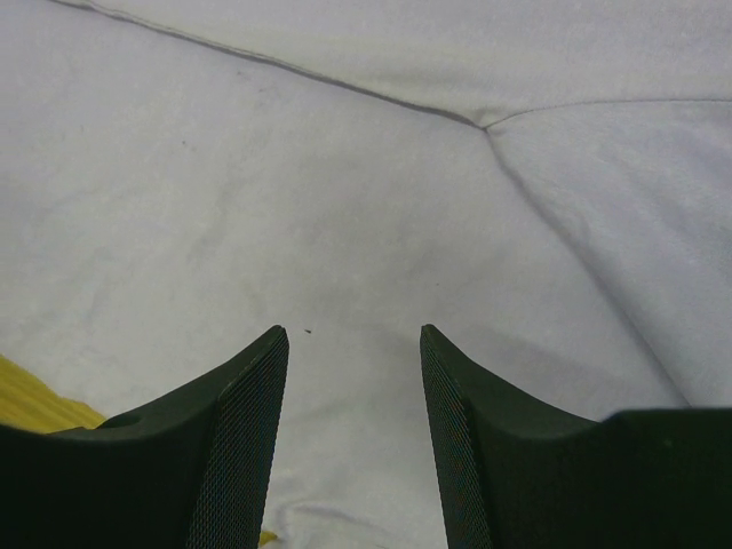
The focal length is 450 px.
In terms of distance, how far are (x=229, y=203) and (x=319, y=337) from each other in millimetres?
82

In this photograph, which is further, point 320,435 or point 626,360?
point 320,435

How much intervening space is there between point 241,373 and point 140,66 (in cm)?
21.1

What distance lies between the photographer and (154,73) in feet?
0.770

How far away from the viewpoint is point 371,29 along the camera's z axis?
0.200 metres

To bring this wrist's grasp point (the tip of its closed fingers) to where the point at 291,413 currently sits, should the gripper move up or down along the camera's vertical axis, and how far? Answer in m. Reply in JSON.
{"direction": "down", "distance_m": 0.050}

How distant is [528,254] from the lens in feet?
0.625

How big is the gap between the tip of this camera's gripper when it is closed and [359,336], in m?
0.066

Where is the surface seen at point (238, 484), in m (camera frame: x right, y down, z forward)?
(-0.027, 0.043, 0.094)

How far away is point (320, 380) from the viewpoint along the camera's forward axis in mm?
223

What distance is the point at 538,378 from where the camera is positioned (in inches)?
7.64

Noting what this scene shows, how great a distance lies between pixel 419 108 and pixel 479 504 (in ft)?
0.550

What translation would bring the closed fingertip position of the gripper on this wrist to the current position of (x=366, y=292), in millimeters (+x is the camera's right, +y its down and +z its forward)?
(4, -12, 63)

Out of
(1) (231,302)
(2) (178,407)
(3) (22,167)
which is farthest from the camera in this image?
(3) (22,167)

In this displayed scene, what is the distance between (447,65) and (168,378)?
212 mm

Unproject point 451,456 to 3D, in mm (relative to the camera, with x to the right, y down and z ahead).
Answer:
(18, 38, 96)

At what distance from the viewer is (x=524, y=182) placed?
0.184 meters

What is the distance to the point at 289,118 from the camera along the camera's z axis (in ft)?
0.707

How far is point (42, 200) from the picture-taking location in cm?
26.4

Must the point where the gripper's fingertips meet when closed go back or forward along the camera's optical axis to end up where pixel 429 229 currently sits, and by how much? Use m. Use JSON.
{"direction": "forward", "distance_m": 0.052}

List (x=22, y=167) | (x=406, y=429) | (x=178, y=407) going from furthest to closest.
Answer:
(x=22, y=167) > (x=406, y=429) > (x=178, y=407)

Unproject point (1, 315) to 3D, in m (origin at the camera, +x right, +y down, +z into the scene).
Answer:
(-0.231, 0.024, 0.282)

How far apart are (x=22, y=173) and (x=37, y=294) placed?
7.3 centimetres

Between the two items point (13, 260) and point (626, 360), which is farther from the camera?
point (13, 260)

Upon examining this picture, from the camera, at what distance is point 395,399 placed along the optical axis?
213 mm

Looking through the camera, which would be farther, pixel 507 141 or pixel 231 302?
pixel 231 302

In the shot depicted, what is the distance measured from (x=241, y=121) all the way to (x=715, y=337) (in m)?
0.226
